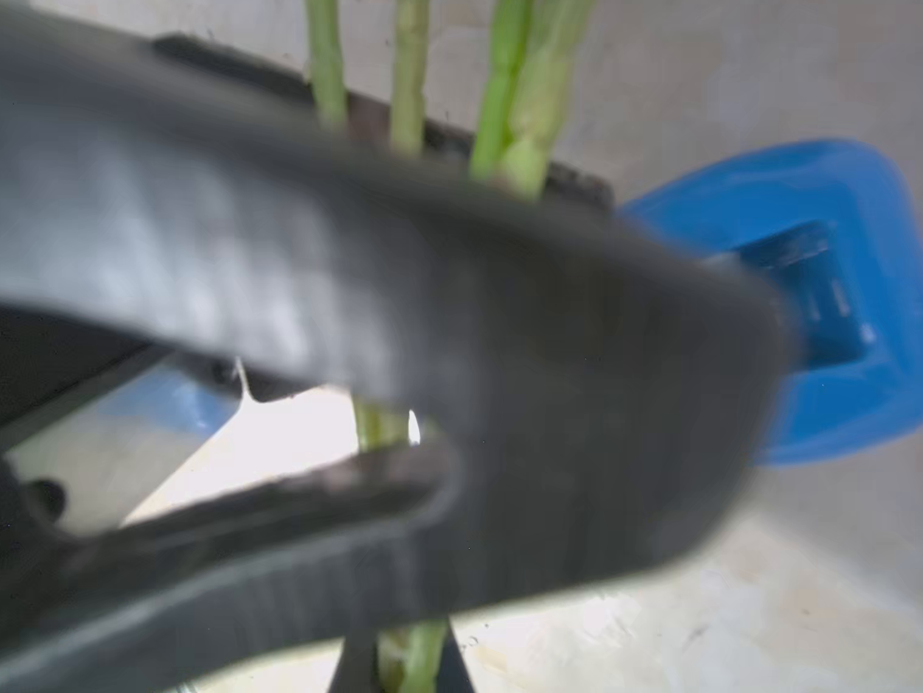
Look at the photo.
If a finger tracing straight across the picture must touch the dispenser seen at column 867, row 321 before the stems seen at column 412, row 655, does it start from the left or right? Right
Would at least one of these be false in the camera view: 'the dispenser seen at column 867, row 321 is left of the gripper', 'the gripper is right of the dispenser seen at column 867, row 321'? Yes
